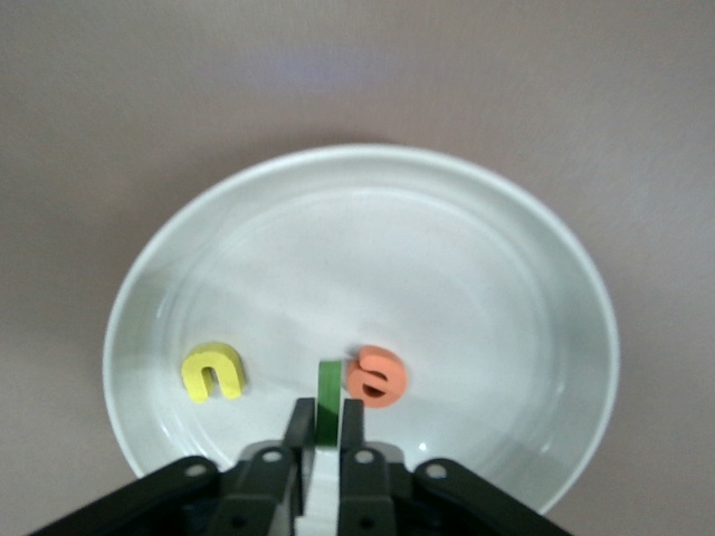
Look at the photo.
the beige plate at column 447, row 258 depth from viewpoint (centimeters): 17.0
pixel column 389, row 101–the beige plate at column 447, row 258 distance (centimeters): 6.3
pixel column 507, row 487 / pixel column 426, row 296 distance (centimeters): 10.2
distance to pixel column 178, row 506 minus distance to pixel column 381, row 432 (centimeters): -9.9
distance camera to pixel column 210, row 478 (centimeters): 10.8
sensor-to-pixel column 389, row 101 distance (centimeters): 15.5
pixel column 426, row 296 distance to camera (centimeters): 17.6
